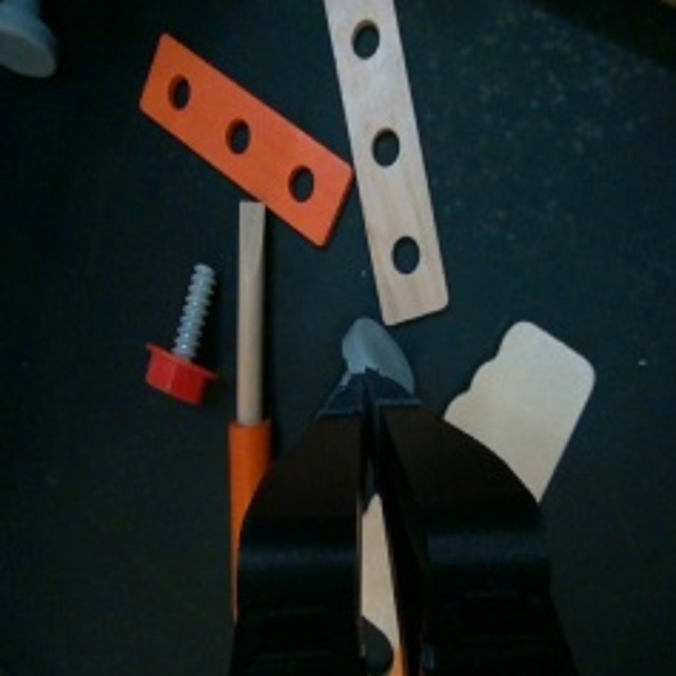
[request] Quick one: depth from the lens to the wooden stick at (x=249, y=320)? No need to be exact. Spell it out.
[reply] two hundred thirteen millimetres
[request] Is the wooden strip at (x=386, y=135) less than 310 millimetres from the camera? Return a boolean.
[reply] true
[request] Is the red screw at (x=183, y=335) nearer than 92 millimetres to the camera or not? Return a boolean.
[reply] false
